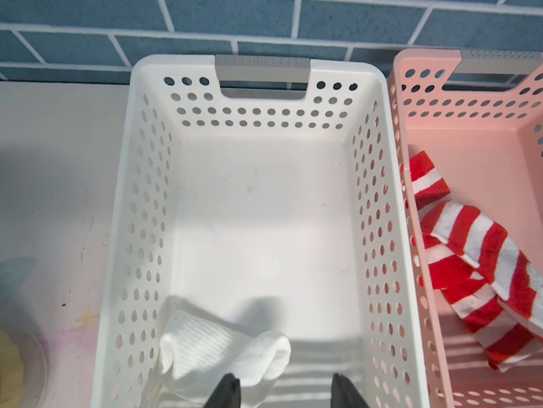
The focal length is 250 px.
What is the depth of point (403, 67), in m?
0.230
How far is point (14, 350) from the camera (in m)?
0.196
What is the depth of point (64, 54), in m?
0.270
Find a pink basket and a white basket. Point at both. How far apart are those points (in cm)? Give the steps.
Pink basket: at (532, 151), depth ≈ 29.1 cm
White basket: at (253, 187), depth ≈ 26.9 cm
Offset in the image plane ≈ 33.0 cm
Depth offset = 29.1 − 26.9 = 2.2 cm
Distance = √(offset in the image plane² + depth offset²) = √(33.0² + 2.2²) = 33.1 cm
